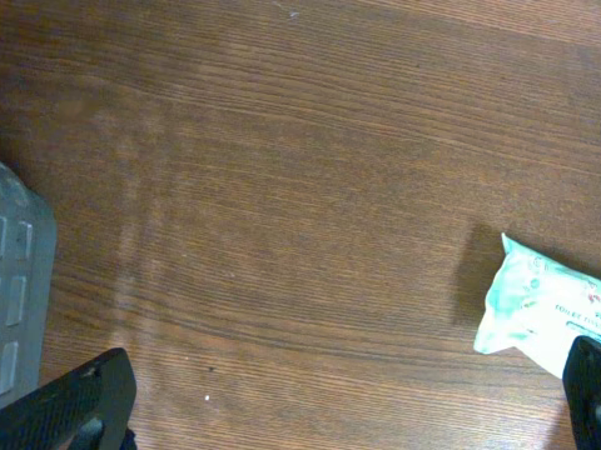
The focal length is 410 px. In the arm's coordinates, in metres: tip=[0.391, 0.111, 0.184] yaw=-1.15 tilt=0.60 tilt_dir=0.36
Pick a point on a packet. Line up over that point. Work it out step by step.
Packet: pixel (552, 305)
Going straight down, the gripper lands at: (326, 313)
Offset right in the image ≈ 0.147 m
Offset up in the image ≈ 0.009 m
Image right, in the arm's axes = (cos(yaw), sin(yaw)) = (cos(-1.15), sin(-1.15)) = (0.408, -0.913)
Image up, in the arm's axes = (-sin(yaw), cos(yaw)) = (0.913, 0.408)
Move = offset right × image right + offset up × image up = 0.147 × (0.408, -0.913) + 0.009 × (0.913, 0.408) = (0.068, -0.131) m
New position = tip + move = (0.391, 0.111) + (0.068, -0.131) = (0.459, -0.020) m
Distance to move = √(0.068² + (-0.131)²) = 0.148 m
Lined up before the move (within 0.02 m)? 0.148 ≥ 0.02, so no
